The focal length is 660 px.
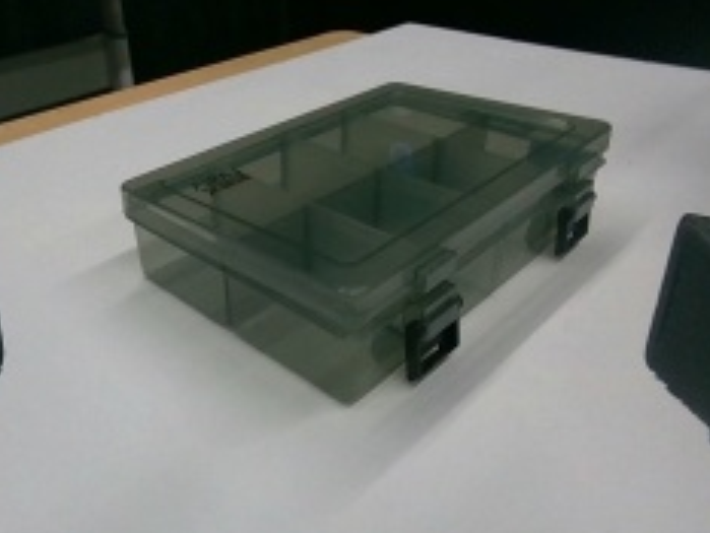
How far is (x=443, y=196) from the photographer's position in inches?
11.52

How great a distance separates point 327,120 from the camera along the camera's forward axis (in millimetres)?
364

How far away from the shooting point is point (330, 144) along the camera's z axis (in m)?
0.372

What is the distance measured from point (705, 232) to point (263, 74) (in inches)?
21.44

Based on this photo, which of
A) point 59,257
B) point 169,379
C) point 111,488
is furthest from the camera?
point 59,257

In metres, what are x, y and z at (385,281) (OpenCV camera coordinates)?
(0.009, 0.005, 0.217)

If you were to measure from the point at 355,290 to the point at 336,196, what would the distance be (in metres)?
0.092

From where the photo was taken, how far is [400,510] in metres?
0.200

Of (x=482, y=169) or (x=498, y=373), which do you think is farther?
(x=482, y=169)

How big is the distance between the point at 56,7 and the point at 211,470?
1.684 meters

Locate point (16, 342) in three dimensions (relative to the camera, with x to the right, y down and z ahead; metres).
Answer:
(-0.138, 0.031, 0.256)

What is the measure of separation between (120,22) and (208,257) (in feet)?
5.179

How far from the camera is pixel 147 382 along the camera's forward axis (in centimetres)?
24.1

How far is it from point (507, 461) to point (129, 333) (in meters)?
0.153

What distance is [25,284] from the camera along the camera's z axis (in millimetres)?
291

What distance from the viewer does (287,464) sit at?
0.696 ft

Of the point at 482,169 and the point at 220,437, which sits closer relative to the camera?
the point at 220,437

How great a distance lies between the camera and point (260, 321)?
251mm

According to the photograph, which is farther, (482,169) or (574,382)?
(482,169)

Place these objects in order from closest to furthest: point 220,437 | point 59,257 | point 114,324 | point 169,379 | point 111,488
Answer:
1. point 111,488
2. point 220,437
3. point 169,379
4. point 114,324
5. point 59,257

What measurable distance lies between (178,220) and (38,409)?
8.7 centimetres

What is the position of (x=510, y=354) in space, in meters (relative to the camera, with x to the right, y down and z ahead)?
(0.059, 0.034, 0.266)

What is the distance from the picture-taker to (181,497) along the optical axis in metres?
0.198
